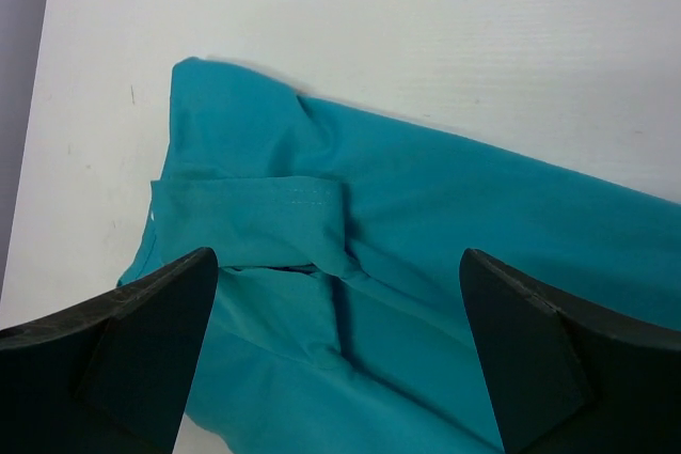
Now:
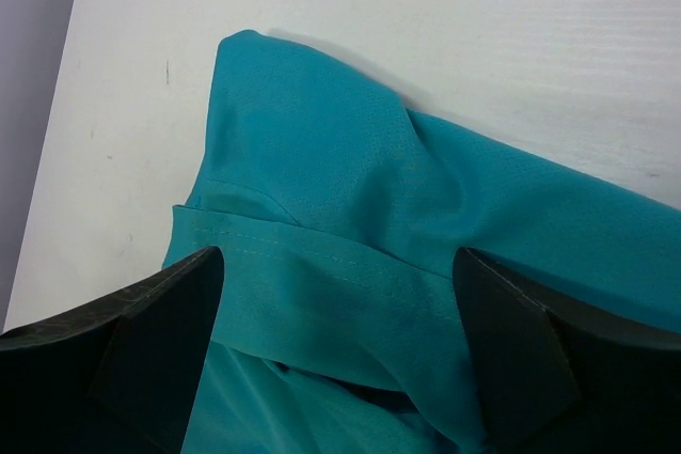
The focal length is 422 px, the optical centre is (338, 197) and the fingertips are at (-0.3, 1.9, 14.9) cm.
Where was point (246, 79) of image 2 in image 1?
[194, 89]
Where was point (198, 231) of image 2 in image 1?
[170, 194]
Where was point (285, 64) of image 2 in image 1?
[221, 78]
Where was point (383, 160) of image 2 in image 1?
[285, 126]
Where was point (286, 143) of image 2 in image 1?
[226, 127]
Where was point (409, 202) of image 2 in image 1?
[302, 149]
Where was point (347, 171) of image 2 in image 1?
[264, 137]
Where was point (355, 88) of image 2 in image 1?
[266, 86]
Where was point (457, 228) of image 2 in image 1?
[327, 160]
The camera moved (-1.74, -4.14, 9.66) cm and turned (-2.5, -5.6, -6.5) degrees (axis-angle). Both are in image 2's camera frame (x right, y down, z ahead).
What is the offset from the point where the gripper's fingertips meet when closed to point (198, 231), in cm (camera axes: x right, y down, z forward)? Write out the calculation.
In image 1: (170, 194)
Lens distortion: small
Corrected for the turn = (170, 194) rotated by (2.5, 5.6, 6.5) degrees = (218, 160)
Parallax in y = 160 - 231 = -71 px
Pixels from centre = 160 - 197 = -37 px
Depth = (focal length * move down - pixels from centre * move ahead) / parallax = (422 * (-4.14) - (-37) * 9.66) / (-71) = (-1747.08 - (-357.42)) / (-71) = -1389.66 / (-71) = 19.6 cm
Right of the camera = (x - centre x) * depth / focal length = (198 - 338) * 19.6 / 422 = -6.5 cm
Down from the camera = (y - centre y) * depth / focal length = (231 - 197) * 19.6 / 422 = 1.6 cm
Offset = (right, down, depth) - fingertips = (-6.5, 1.6, 19.6) - (-0.3, 1.9, 14.9) = (-6.2, -0.3, 4.7) cm
Between the fingers? no
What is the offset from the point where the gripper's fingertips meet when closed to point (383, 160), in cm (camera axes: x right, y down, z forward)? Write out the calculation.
In image 1: (285, 126)
Lens distortion: small
Corrected for the turn = (285, 126) rotated by (2.5, 5.6, 6.5) degrees = (336, 104)
Parallax in y = 104 - 160 = -56 px
Pixels from centre = 104 - 197 = -93 px
Depth = (focal length * move down - pixels from centre * move ahead) / parallax = (422 * (-4.14) - (-93) * 9.66) / (-56) = (-1747.08 - (-898.38)) / (-56) = -848.7 / (-56) = 15.2 cm
Right of the camera = (x - centre x) * depth / focal length = (383 - 338) * 15.2 / 422 = 1.6 cm
Down from the camera = (y - centre y) * depth / focal length = (160 - 197) * 15.2 / 422 = -1.3 cm
Offset = (right, down, depth) - fingertips = (1.6, -1.3, 15.2) - (-0.3, 1.9, 14.9) = (1.9, -3.2, 0.3) cm
Between the fingers? no
